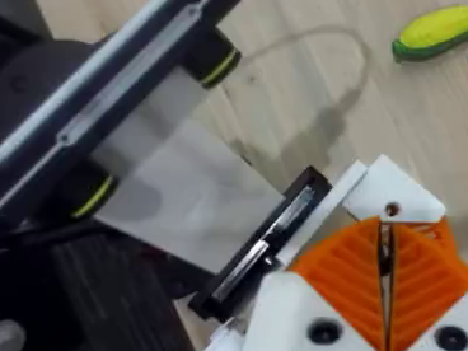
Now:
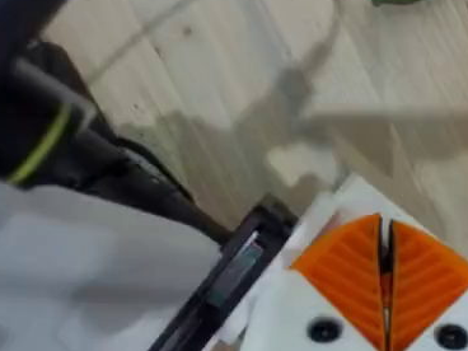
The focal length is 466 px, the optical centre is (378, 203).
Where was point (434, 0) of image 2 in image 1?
[442, 58]
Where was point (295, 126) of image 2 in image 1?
[330, 153]
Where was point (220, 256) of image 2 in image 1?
[283, 198]
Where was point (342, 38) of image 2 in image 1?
[370, 86]
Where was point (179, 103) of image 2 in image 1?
[240, 134]
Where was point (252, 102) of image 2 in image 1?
[297, 133]
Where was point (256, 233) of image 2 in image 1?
[307, 186]
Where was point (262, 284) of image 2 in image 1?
[311, 222]
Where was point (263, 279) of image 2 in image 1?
[312, 218]
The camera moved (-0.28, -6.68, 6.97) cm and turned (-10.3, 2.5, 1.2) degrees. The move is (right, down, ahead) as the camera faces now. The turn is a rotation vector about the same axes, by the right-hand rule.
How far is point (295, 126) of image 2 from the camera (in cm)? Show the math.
In image 1: (330, 153)
Lens distortion: small
With the camera's turn undone = (330, 153) rotated by (10.3, -2.5, -1.2) degrees = (305, 66)
Shift in y = 66 - 126 = -60 px
Pixels from centre = 66 - 203 = -137 px
Depth = (focal length * move down - pixels from centre * move ahead) / shift = (466 * (-6.68) - (-137) * 6.97) / (-60) = (-3112.88 - (-954.89)) / (-60) = -2157.99 / (-60) = 36.0 cm
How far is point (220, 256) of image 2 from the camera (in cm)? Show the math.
In image 1: (283, 198)
Lens distortion: small
With the camera's turn undone = (283, 198) rotated by (10.3, -2.5, -1.2) degrees = (259, 115)
Shift in y = 115 - 256 = -141 px
Pixels from centre = 115 - 203 = -88 px
Depth = (focal length * move down - pixels from centre * move ahead) / shift = (466 * (-6.68) - (-88) * 6.97) / (-141) = (-3112.88 - (-613.36)) / (-141) = -2499.52 / (-141) = 17.7 cm
